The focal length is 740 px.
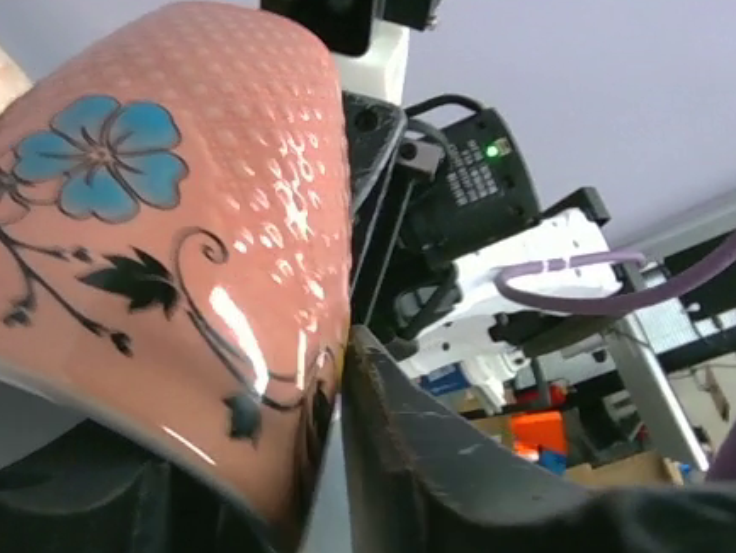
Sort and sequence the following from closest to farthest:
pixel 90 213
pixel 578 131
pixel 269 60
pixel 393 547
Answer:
1. pixel 393 547
2. pixel 90 213
3. pixel 269 60
4. pixel 578 131

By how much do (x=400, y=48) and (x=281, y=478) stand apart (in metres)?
0.193

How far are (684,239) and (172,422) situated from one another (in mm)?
950

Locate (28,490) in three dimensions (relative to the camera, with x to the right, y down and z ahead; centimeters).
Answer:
(-3.2, 2.0, 6.6)

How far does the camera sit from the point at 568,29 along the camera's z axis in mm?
793

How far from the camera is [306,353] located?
110 mm

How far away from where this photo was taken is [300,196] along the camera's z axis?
124mm

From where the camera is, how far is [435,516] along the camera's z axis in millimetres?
62

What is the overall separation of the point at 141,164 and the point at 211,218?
1.4cm

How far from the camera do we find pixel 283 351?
105mm

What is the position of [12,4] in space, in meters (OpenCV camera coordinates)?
(-0.396, -0.303, 0.764)

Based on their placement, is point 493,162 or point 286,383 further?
point 493,162

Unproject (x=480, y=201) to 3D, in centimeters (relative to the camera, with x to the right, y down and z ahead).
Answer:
(4.5, -3.1, 30.9)

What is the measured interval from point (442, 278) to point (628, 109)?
57.5 centimetres

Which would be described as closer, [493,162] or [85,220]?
[85,220]

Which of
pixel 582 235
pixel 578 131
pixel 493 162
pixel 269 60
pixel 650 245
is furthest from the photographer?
pixel 650 245

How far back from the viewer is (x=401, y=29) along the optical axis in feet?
0.839

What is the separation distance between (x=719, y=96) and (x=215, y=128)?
2.796 ft

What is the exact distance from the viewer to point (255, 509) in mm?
93

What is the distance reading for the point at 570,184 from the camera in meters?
0.918

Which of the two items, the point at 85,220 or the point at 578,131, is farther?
the point at 578,131

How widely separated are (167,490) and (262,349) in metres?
0.031

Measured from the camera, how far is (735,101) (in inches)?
33.48
